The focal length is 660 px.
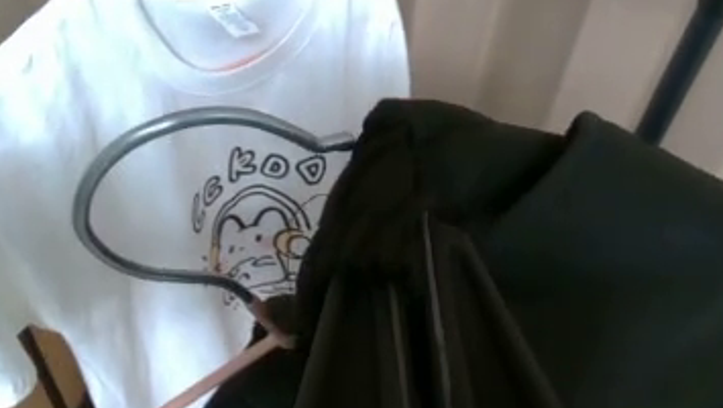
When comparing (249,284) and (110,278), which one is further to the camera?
(249,284)

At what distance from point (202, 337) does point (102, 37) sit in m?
0.364

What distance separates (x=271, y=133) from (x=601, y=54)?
44.1cm

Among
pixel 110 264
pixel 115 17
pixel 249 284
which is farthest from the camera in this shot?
pixel 249 284

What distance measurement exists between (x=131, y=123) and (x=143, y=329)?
10.00 inches

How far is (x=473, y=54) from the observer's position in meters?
0.888

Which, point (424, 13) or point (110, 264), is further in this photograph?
point (424, 13)

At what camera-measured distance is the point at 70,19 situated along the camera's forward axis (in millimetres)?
466

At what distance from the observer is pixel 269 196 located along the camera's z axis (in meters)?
0.678

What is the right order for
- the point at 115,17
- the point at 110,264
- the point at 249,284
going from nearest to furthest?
the point at 115,17 < the point at 110,264 < the point at 249,284

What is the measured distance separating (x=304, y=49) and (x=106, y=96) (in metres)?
0.166

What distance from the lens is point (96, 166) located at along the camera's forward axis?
1.757ft

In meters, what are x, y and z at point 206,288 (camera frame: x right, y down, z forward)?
(-0.163, 0.089, 0.695)

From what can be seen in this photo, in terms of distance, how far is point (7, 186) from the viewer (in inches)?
19.39

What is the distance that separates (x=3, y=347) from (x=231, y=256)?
0.851ft

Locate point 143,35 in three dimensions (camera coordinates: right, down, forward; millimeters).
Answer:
(-162, -125, 504)

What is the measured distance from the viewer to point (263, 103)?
1.946 feet

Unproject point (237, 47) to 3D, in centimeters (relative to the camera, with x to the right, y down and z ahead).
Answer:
(-10.0, -12.5, 54.7)

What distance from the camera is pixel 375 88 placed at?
631 mm

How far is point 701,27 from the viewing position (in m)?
0.405

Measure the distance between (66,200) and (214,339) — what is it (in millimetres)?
278

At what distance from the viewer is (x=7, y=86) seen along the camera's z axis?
464mm
